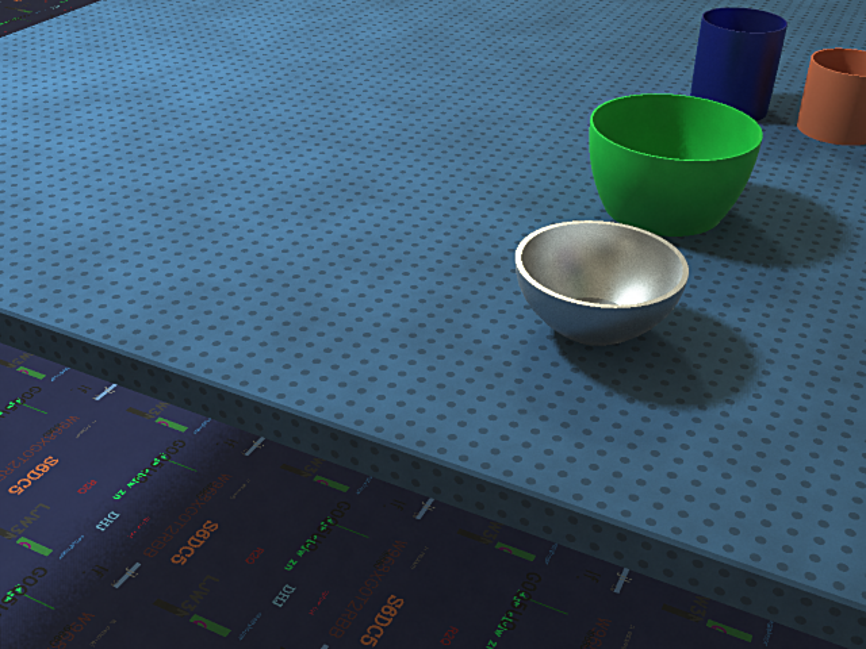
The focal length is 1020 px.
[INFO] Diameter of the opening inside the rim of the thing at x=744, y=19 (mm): 71
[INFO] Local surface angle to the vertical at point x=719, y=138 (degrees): 10
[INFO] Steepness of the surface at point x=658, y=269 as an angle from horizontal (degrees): 67
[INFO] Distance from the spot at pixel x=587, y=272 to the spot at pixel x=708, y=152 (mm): 201
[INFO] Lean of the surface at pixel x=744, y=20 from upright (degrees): 0
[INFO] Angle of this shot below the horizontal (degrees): 34
